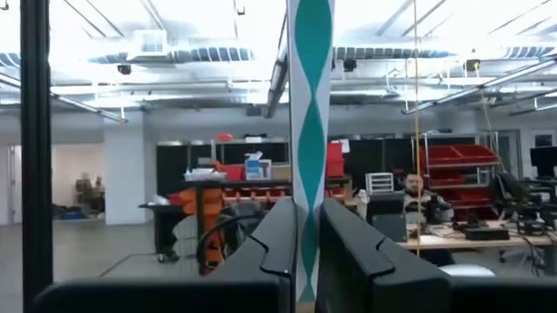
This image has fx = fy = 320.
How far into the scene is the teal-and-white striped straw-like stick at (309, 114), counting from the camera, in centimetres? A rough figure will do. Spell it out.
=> Nine centimetres.
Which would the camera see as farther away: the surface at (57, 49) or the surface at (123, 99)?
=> The surface at (123, 99).
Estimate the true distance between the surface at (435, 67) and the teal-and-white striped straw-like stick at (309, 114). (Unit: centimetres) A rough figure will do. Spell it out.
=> Five hundred fifteen centimetres.
